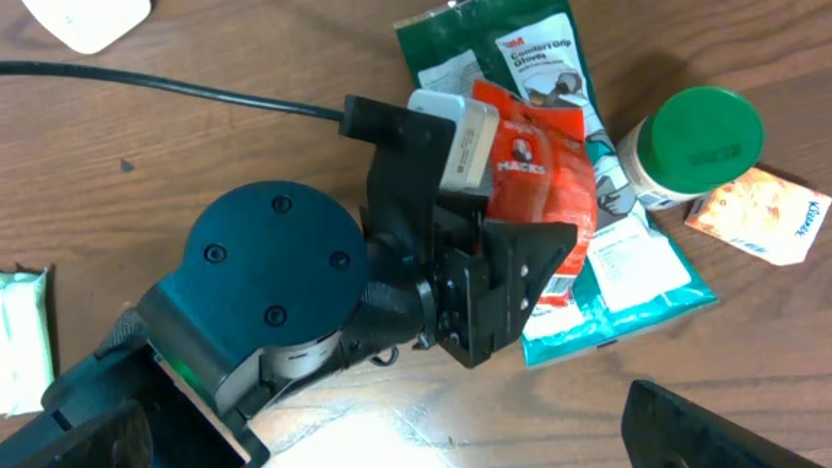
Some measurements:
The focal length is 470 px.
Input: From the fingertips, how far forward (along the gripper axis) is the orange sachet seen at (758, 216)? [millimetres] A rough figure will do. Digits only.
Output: 245
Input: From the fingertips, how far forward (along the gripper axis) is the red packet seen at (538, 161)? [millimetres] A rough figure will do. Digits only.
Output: 230
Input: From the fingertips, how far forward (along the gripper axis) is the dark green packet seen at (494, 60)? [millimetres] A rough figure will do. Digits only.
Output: 339
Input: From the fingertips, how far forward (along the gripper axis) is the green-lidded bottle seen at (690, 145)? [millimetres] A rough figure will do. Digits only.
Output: 226
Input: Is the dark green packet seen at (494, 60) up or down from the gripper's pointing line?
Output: up
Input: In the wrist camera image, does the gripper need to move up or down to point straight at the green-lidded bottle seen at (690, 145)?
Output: up
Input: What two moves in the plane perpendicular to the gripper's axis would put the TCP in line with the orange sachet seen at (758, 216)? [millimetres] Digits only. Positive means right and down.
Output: +273, +40
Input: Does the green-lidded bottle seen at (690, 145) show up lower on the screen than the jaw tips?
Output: no
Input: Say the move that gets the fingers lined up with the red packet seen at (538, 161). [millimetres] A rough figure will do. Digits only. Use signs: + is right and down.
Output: +104, -2
